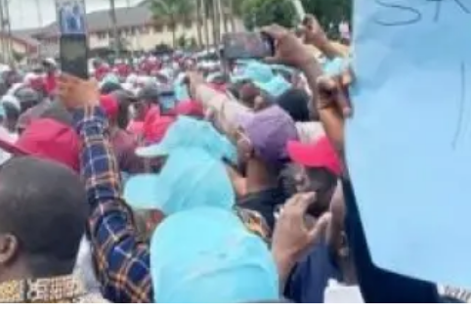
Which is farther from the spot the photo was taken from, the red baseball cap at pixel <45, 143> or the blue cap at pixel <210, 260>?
red baseball cap
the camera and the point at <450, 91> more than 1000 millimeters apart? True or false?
True.
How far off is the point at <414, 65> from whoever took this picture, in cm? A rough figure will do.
232
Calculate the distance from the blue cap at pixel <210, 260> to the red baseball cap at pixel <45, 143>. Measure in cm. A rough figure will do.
126
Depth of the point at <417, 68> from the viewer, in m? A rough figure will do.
2.31
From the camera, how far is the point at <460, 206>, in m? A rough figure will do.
2.28
